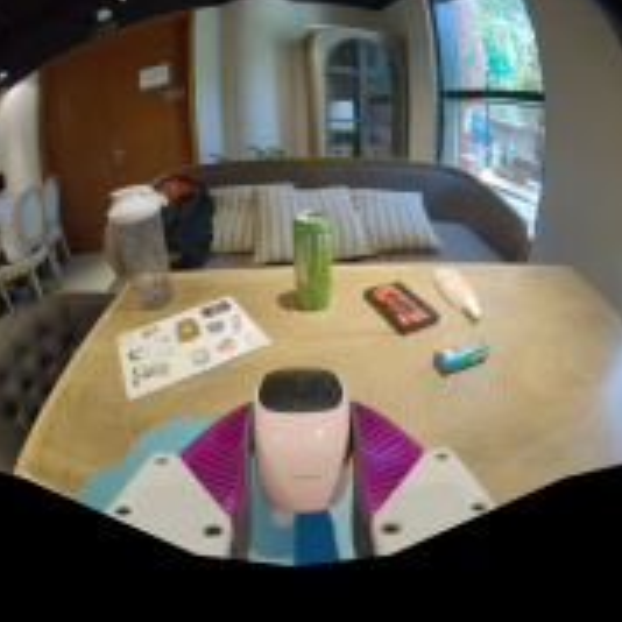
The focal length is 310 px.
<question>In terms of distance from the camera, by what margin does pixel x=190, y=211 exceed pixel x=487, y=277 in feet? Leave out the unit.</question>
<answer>2.3</answer>
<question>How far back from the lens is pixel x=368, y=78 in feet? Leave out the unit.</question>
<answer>6.9</answer>
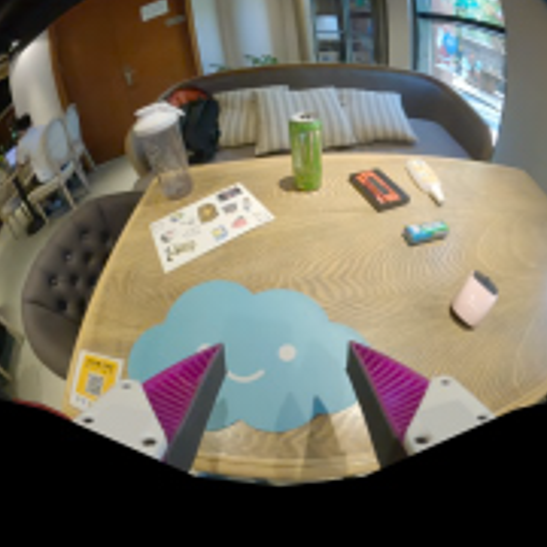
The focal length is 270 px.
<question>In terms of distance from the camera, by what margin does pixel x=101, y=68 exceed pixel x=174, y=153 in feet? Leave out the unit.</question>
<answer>4.6</answer>
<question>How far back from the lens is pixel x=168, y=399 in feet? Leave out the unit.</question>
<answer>0.3</answer>
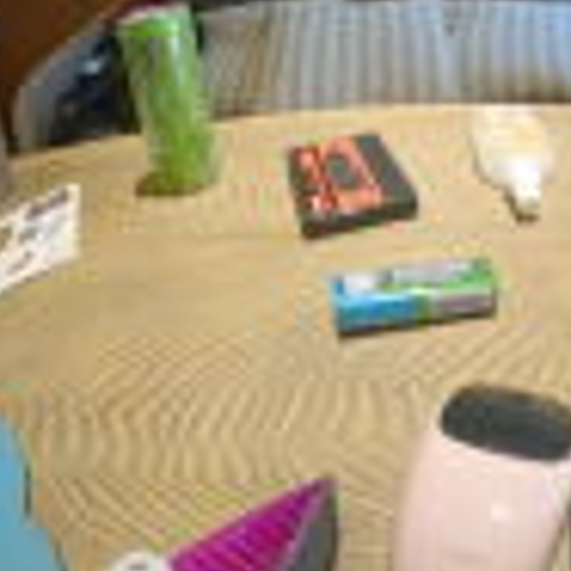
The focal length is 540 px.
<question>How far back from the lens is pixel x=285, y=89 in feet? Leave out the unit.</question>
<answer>3.6</answer>
